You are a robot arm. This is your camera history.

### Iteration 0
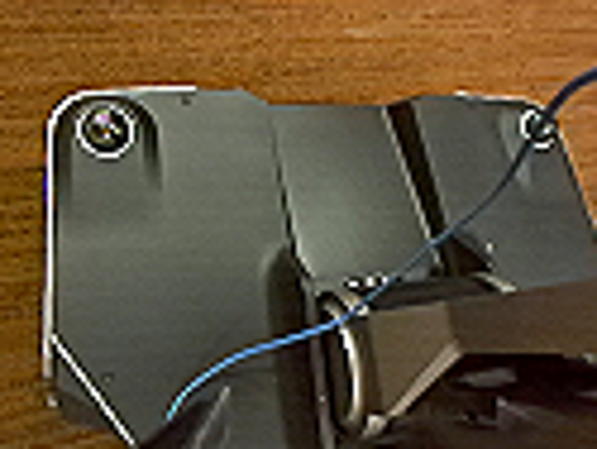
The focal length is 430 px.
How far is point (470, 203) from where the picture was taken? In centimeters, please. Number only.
53

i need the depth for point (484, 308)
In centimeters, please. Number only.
25

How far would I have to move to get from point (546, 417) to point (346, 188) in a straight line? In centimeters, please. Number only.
33


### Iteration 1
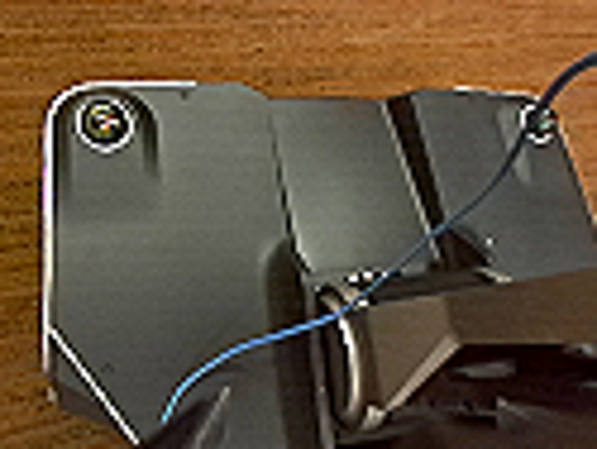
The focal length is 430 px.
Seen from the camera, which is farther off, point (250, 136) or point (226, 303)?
point (250, 136)

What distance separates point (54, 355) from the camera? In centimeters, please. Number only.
36

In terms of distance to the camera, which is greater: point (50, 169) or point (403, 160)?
point (403, 160)

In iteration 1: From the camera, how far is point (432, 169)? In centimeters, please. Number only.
53

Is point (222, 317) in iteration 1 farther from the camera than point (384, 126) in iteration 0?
no


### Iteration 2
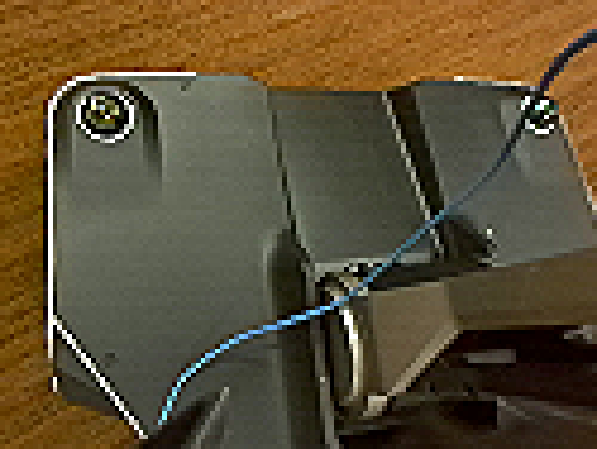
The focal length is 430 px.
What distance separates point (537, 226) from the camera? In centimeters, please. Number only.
55

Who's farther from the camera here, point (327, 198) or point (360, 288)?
point (327, 198)

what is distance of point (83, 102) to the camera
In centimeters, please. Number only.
41

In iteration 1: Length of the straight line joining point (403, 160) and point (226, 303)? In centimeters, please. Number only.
30

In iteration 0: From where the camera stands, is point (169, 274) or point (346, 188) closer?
point (169, 274)

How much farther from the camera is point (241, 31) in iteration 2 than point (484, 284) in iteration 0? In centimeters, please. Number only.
41

